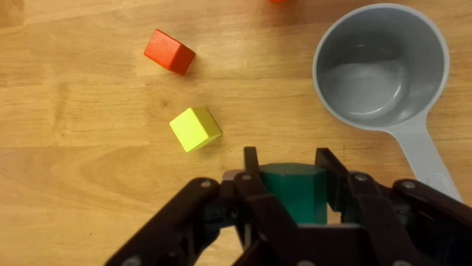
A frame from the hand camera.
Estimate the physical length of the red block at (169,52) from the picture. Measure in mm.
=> It's 44 millimeters long.
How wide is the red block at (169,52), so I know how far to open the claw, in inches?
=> 1 inch, roughly.
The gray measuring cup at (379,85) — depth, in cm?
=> That's 24 centimeters.
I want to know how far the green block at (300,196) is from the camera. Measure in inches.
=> Its depth is about 5 inches.
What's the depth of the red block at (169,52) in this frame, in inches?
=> About 10 inches.
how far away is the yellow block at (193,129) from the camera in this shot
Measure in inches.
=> It's 10 inches away.
